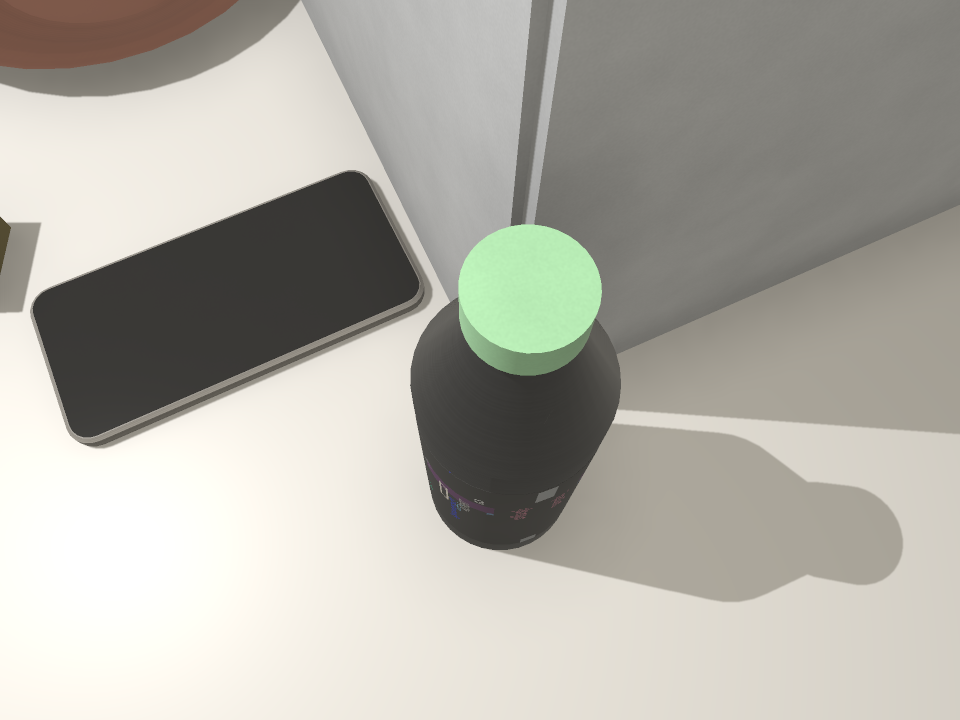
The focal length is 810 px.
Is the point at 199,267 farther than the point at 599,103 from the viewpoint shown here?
Yes

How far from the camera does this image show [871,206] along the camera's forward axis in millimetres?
327

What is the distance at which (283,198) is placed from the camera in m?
0.373

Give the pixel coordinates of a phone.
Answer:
(222, 306)

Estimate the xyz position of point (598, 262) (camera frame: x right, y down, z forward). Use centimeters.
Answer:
(3.7, -3.1, 25.3)

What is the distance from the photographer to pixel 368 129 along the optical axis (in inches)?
15.22

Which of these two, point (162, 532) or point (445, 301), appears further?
point (445, 301)

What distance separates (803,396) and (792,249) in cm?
6.5

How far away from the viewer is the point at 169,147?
1.286ft

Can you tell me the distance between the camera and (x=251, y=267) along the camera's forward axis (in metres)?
0.360

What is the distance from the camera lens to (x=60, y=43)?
0.399m

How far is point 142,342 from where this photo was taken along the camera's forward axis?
34.6cm

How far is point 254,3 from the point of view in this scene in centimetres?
42.6

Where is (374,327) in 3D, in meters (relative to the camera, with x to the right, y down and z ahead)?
(-0.047, -0.014, 0.359)

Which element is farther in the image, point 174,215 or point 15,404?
point 174,215

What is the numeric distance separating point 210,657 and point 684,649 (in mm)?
182

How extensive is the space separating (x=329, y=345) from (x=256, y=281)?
4.4 cm

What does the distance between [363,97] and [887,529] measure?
29.0 centimetres
